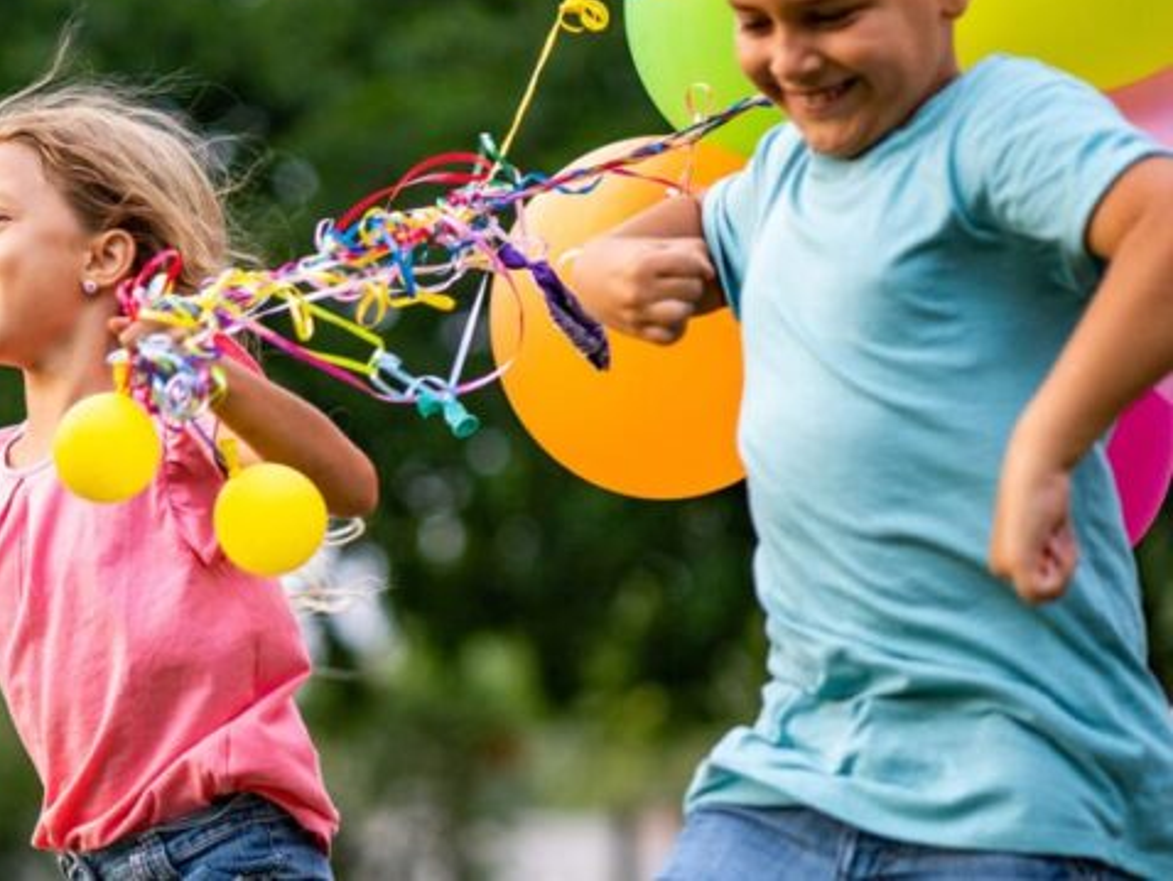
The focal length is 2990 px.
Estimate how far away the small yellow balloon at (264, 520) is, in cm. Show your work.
Edge pixels: (213, 520), (330, 520)
Real span ≈ 13.3 cm
Span in the image = 330 - 213 = 117 px
Depth = focal length × real span / span in the image = 2990 × 13.3 / 117 = 339.9 cm
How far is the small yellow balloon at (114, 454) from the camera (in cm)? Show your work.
Edge pixels: (108, 391), (108, 504)
Real span ≈ 12.7 cm
Span in the image = 504 - 391 = 113 px
Depth = focal length × real span / span in the image = 2990 × 12.7 / 113 = 336.0 cm
